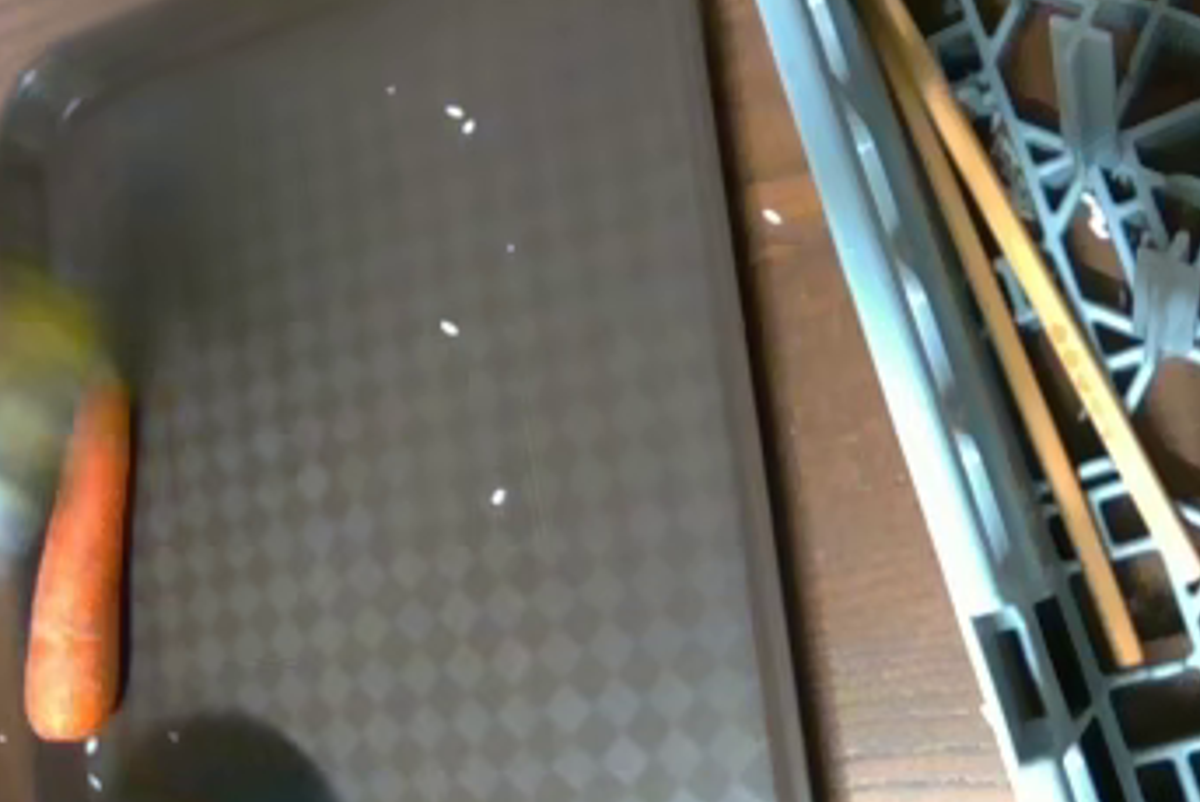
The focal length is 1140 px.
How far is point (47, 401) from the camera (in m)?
0.432
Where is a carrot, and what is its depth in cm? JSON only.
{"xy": [71, 667], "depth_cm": 40.0}
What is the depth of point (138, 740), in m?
0.416
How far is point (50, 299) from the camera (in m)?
0.444
